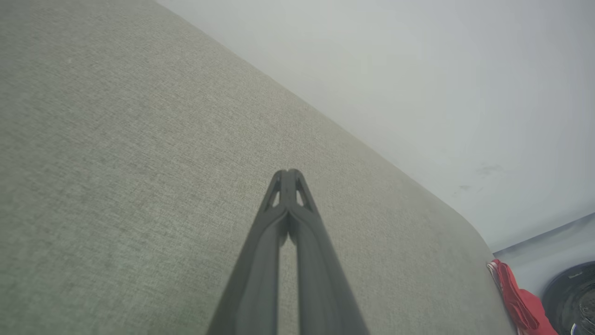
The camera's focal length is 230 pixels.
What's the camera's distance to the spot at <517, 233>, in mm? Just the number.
943
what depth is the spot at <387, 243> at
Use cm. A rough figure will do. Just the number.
29
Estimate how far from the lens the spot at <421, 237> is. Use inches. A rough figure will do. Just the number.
14
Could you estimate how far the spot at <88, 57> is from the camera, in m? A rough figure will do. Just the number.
0.20
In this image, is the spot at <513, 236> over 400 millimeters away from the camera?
Yes.
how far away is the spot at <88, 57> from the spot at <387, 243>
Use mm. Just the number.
383
